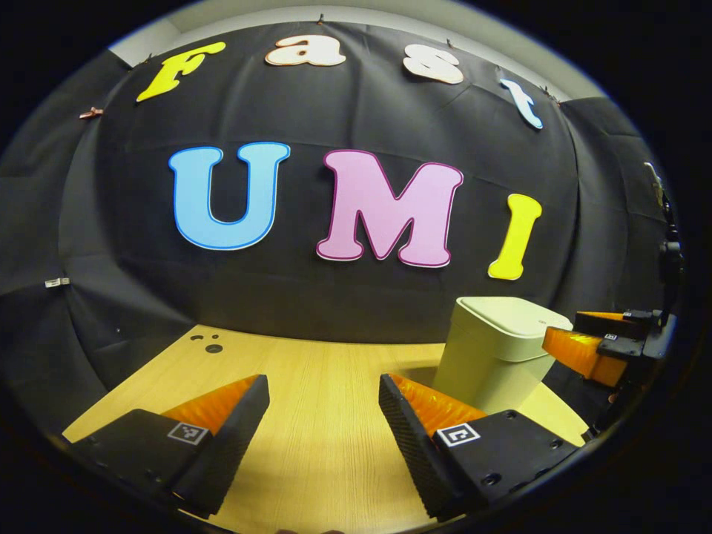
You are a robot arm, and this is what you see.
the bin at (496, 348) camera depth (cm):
29.2
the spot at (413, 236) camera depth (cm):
59.6
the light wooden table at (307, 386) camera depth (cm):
48.0
